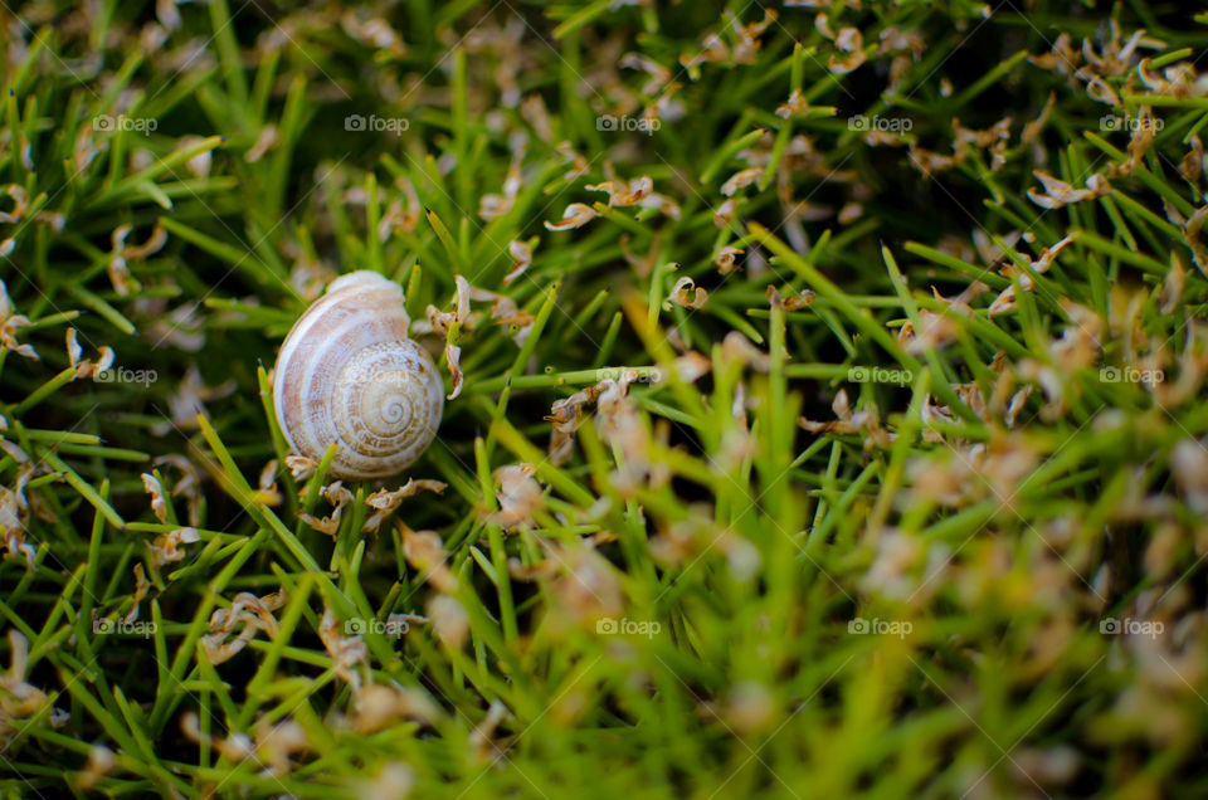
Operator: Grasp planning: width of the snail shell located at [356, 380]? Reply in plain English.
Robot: My estimate is 1.4 cm.
